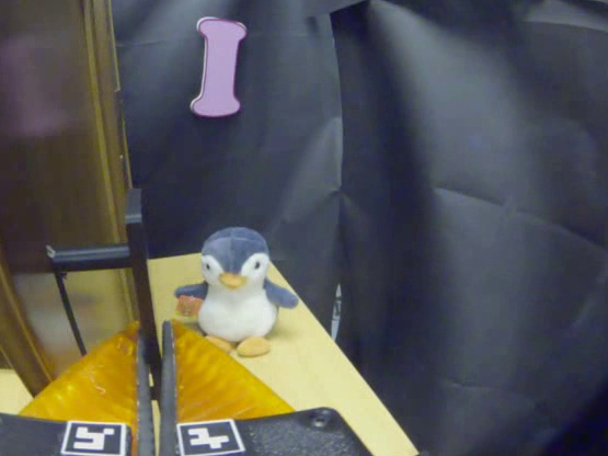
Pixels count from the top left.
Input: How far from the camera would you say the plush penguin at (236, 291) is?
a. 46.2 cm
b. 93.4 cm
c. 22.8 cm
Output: a
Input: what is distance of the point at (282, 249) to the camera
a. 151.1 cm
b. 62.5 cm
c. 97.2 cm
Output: c
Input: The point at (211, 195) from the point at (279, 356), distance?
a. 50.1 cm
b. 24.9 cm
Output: a
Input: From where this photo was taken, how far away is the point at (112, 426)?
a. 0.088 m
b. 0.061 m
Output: b
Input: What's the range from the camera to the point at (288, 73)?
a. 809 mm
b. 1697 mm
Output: a
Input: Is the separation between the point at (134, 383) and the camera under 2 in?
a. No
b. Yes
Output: a
